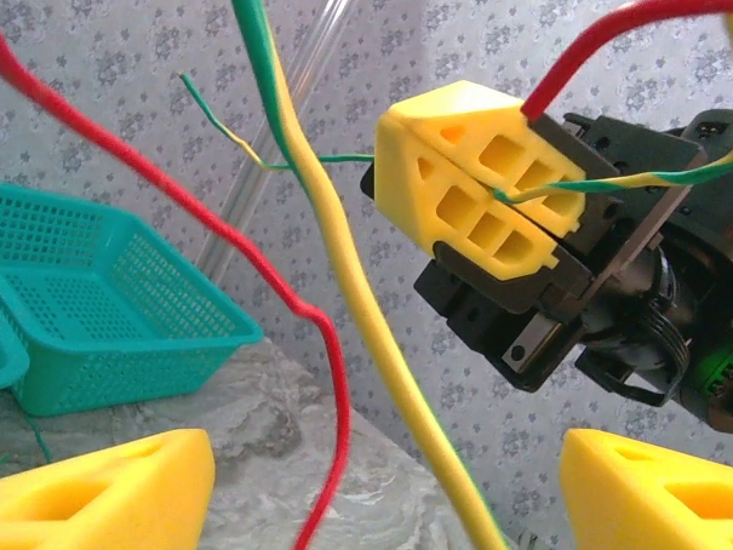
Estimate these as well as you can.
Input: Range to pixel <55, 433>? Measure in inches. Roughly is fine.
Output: Maybe 17 inches.
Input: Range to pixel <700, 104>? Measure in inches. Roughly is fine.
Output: Maybe 24 inches.
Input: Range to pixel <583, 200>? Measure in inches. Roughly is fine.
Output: Maybe 6 inches.
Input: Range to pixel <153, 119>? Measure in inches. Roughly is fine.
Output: Maybe 28 inches.
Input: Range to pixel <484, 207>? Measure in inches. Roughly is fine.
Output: Maybe 5 inches.
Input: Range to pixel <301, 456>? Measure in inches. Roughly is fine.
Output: Maybe 23 inches.
